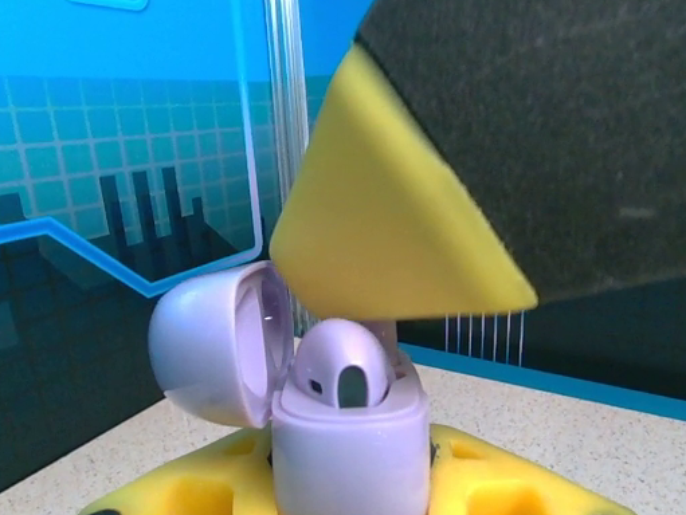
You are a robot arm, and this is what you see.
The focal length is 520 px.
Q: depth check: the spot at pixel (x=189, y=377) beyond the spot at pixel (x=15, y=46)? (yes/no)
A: no
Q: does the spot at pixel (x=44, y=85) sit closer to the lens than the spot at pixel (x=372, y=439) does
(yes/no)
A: no
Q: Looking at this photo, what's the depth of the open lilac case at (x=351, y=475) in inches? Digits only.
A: 2.2
